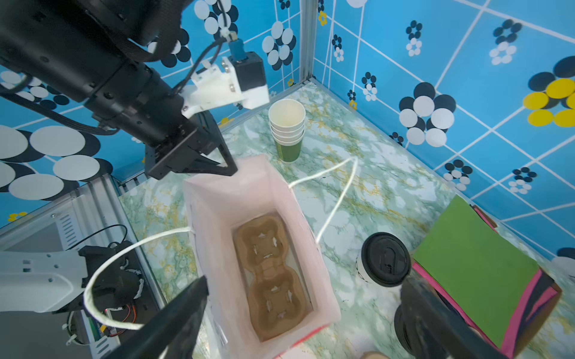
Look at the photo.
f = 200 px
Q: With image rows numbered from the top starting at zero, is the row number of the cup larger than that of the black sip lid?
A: no
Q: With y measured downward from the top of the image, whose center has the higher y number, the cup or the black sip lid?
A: the black sip lid
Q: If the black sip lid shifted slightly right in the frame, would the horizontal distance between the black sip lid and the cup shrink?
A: no
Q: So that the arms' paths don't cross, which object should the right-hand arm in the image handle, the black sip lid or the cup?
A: the black sip lid
